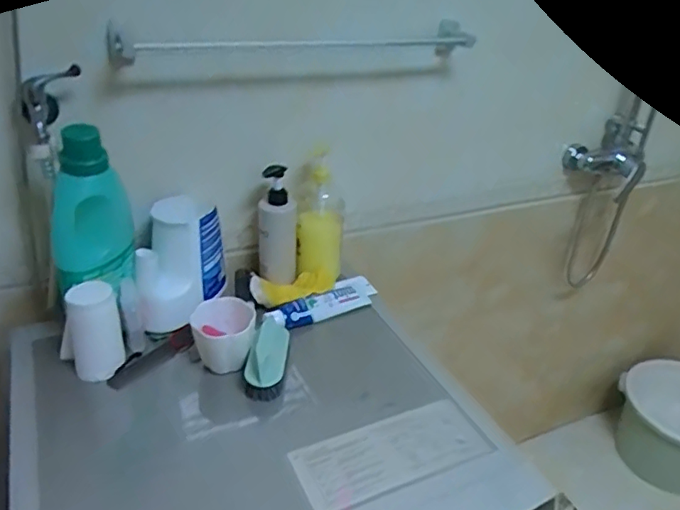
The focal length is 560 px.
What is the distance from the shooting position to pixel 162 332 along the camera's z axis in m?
0.924

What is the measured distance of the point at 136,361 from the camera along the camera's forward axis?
879mm

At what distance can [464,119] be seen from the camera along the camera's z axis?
1.206 metres

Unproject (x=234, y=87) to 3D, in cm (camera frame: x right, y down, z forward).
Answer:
(-18.0, -28.8, 96.8)

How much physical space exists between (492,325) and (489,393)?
0.331 meters

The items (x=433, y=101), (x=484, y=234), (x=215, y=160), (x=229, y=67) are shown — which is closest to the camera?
(x=229, y=67)

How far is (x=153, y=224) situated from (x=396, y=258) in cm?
56.6

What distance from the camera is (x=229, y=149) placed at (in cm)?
103.8

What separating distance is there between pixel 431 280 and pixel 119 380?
30.77 inches

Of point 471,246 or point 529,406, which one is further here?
point 529,406

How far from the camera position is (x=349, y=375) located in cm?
97.6

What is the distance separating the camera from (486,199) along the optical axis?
131.8 cm

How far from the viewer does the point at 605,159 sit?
1.345 meters

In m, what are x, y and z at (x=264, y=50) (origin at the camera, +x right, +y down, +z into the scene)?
(-0.126, -0.342, 0.943)

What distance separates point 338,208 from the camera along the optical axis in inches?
41.40

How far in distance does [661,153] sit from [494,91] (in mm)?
644

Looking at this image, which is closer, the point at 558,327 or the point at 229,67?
the point at 229,67

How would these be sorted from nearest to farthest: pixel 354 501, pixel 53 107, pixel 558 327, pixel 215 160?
pixel 354 501 → pixel 53 107 → pixel 215 160 → pixel 558 327

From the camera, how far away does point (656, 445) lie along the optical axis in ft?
6.388

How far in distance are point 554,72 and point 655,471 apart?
148.2cm

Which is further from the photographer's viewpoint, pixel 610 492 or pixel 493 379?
pixel 610 492

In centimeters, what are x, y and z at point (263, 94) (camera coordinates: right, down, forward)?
(-13.6, -28.6, 100.4)

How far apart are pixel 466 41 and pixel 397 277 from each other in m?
0.545
